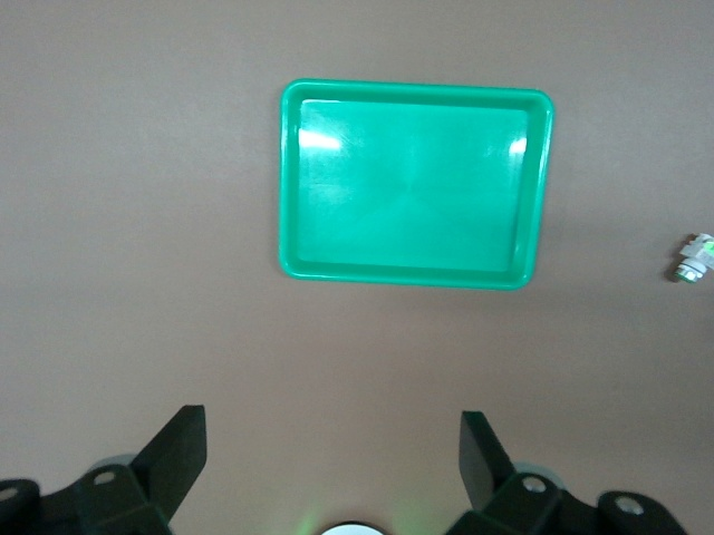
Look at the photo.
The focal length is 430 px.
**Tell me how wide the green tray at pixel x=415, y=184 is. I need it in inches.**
approximately 13.4 inches

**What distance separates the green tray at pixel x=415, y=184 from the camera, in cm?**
approximately 57.3 centimeters

